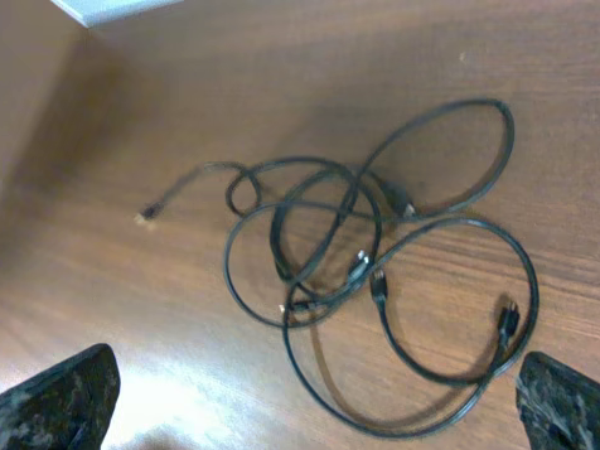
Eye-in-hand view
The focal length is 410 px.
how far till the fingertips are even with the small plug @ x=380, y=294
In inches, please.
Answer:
9.6
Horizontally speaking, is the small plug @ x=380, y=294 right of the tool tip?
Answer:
yes
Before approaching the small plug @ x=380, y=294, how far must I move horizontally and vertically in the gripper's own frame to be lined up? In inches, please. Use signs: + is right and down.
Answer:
2.0, 5.6
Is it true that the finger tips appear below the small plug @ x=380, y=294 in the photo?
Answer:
yes
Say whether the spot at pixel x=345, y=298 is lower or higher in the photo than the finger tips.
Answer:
higher
